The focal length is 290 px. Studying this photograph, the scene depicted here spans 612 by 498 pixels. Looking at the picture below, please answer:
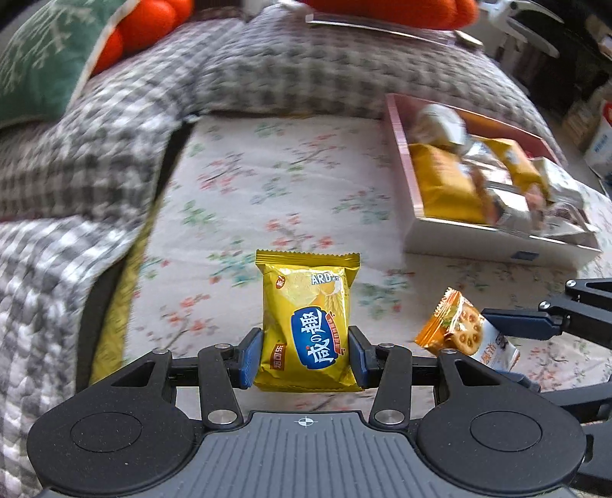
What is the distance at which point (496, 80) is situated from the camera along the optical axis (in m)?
0.303

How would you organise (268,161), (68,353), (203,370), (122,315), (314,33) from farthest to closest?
1. (314,33)
2. (268,161)
3. (122,315)
4. (68,353)
5. (203,370)

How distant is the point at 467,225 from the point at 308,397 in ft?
0.549

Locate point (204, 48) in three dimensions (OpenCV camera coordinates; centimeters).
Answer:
(-16.2, -34.1, 33.2)

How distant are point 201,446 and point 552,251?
0.994 ft

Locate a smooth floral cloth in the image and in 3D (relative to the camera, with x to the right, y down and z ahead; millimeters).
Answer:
[267,184], at (-37, -75, 255)

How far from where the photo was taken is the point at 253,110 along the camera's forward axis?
297 mm

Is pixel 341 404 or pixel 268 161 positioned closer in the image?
pixel 341 404

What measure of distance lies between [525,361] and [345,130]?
304 millimetres

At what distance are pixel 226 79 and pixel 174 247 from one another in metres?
0.210

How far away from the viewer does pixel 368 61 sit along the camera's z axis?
0.921 ft

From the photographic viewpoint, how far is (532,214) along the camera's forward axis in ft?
0.628

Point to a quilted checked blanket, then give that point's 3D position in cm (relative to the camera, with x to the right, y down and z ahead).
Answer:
(306, 77), at (-0.1, -22.0, 28.3)

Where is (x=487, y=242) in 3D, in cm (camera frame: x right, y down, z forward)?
(14.9, -1.9, 20.1)

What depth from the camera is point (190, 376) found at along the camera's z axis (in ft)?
0.289

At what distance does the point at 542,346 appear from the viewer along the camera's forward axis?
0.190 m

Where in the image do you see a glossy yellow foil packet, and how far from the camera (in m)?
(308, 321), 0.136 m

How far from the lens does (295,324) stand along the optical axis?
0.444ft

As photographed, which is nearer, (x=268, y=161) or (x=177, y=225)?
(x=177, y=225)

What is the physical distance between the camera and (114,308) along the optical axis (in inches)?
7.40
